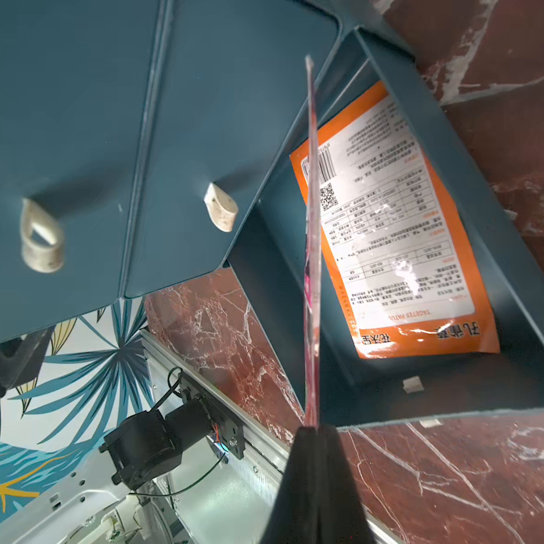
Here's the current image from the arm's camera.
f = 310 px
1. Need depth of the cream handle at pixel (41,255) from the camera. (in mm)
106 millimetres.
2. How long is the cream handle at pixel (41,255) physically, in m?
0.021 metres.
